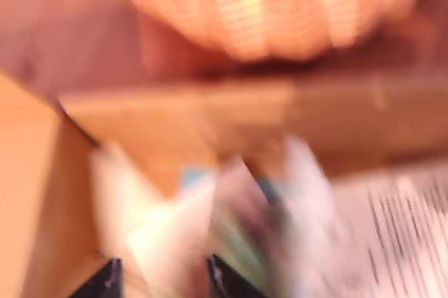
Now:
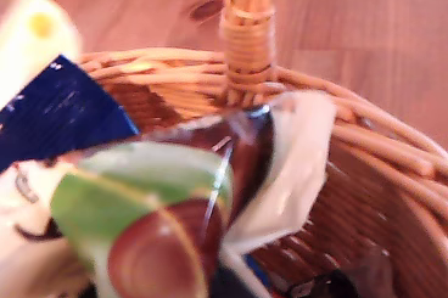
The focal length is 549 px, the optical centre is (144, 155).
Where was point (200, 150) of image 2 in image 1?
out of view
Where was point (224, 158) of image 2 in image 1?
out of view
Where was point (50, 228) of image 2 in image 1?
out of view
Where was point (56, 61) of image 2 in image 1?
out of view
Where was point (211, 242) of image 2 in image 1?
on the gripper
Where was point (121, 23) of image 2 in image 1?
out of view
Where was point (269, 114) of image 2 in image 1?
out of view
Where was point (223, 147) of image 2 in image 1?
out of view
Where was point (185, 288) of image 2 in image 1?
out of view
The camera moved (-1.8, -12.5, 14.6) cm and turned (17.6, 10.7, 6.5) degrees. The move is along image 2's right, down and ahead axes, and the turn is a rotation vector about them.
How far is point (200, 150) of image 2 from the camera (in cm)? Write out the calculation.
Same point in image 1: out of view, so can't triangulate
Estimated depth ≈ 11.0 cm
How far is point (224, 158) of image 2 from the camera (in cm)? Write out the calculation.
Same point in image 1: out of view, so can't triangulate
Estimated depth ≈ 11.0 cm
